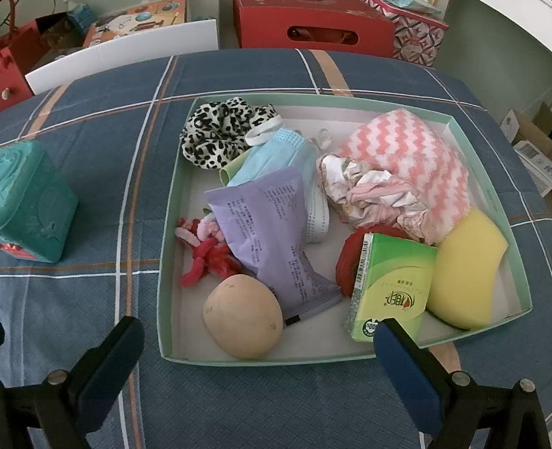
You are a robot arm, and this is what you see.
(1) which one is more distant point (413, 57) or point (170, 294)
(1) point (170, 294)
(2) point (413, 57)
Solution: 2
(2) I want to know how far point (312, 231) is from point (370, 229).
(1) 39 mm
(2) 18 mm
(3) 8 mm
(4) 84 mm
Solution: 1
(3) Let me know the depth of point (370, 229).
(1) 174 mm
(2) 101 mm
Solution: 1
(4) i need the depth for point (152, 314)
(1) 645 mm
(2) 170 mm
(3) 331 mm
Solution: 2
